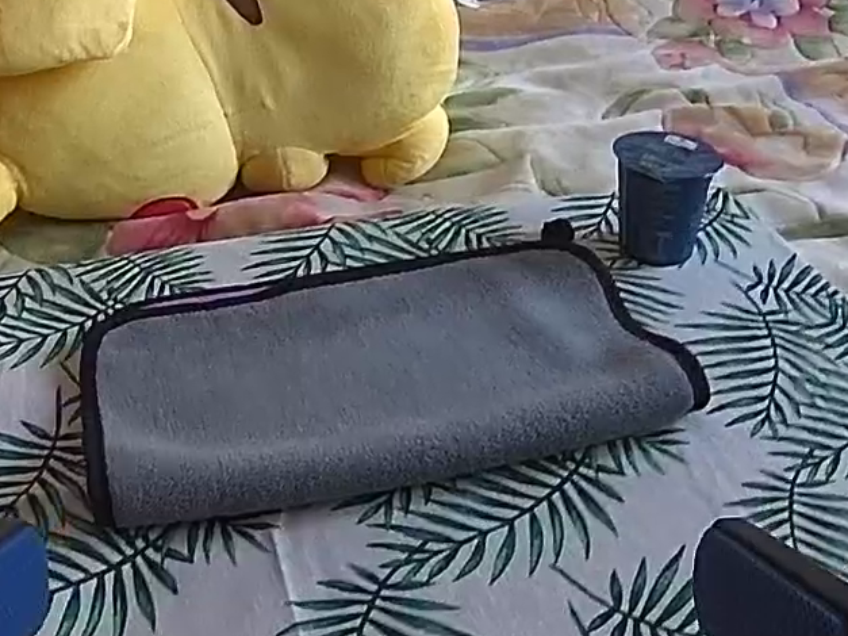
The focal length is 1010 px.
Q: To push the yellow plush toy located at column 138, row 50 away from the dark blue cup located at column 664, row 172, should I put my hand on the left or right side of the yellow plush toy located at column 138, row 50, as seen from the camera?
A: right
Q: Viewed in portrait after an anticlockwise quarter-turn, does the yellow plush toy located at column 138, row 50 lie toward the top or bottom?
A: bottom
Q: Does a rightward nudge carry the dark blue cup located at column 664, row 172 toward the centre or away from the centre of the image?
A: away from the centre
